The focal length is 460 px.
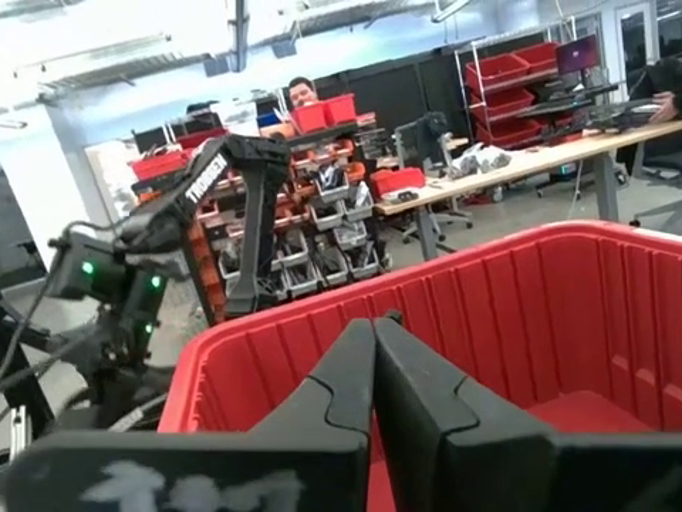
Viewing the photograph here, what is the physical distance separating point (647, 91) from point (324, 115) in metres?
2.24

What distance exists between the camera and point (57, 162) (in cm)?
470.5

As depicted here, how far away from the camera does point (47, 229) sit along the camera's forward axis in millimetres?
4753

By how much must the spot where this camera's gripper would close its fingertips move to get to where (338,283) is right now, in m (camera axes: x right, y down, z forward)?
(-0.020, 0.119, 2.175)

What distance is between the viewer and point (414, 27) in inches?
195.19

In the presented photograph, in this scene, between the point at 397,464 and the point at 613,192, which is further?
the point at 613,192

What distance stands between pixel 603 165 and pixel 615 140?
1.230 ft

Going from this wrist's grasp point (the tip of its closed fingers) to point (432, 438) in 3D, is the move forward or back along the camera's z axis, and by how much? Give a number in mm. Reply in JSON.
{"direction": "back", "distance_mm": 48}

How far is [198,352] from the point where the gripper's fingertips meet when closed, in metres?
0.34

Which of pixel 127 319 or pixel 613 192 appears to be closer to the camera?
pixel 127 319

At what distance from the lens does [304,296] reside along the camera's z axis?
2258mm

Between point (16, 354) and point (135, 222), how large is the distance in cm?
27.7

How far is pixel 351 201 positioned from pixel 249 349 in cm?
179.5

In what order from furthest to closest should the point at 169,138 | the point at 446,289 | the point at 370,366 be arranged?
1. the point at 169,138
2. the point at 446,289
3. the point at 370,366

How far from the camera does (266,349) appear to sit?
458 mm

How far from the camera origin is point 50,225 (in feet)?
15.61

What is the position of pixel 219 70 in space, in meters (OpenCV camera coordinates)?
(-1.304, -1.981, 4.837)

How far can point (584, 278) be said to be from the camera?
1.535ft

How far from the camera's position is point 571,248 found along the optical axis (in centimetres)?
47.0

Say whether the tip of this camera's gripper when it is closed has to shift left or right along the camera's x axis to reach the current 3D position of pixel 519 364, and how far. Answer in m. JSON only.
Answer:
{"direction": "right", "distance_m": 0.186}

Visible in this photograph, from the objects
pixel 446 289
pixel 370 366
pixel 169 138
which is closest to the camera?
pixel 370 366

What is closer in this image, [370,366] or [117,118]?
[370,366]

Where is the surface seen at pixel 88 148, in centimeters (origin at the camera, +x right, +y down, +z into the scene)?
(-267.3, -113.5, 472.2)

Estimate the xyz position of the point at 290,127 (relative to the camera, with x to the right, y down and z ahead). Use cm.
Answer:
(-24.2, -61.0, 217.0)

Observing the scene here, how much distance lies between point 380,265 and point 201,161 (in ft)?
5.71

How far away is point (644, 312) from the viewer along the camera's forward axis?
1.359 feet

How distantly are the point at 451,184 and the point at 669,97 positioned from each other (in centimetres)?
143.2
